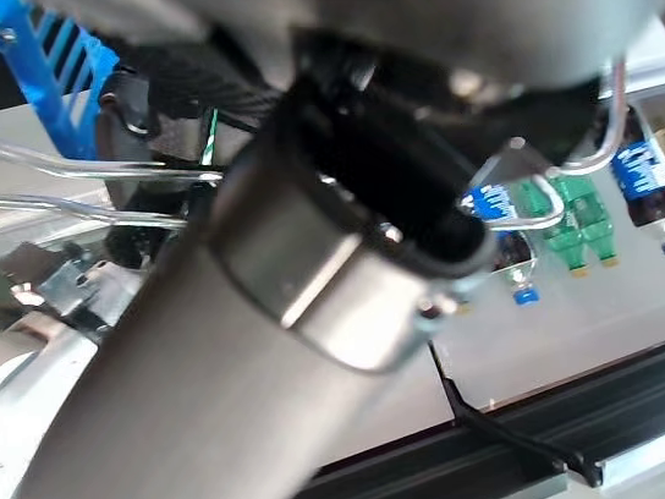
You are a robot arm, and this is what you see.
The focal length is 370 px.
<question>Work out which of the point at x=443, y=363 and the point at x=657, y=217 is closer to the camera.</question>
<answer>The nearer one is the point at x=657, y=217.</answer>
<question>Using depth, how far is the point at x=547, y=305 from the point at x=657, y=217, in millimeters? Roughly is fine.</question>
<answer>Roughly 232 millimetres in a straight line.</answer>
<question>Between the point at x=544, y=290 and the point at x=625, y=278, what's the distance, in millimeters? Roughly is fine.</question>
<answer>Straight line: 157 millimetres.</answer>
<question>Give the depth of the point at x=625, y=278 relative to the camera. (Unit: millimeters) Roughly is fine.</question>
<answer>Its depth is about 708 millimetres.</answer>
